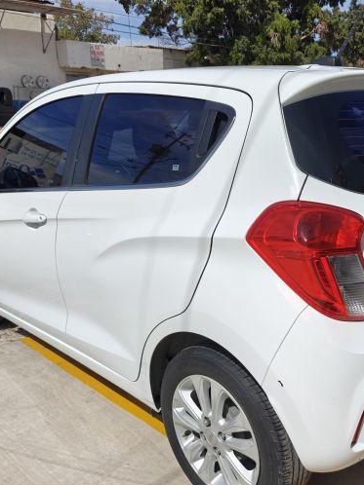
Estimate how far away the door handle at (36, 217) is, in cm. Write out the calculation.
Opposite edges: (25, 212), (44, 224)
True span ≈ 10.4 cm
Apparent span = sqrt((44 - 25)^2 + (224 - 212)^2) = 22 px
Focal length ≈ 480 px
Distance from the camera = focal length * true span / apparent span = 480 * 10.4 / 22 = 226.9 cm
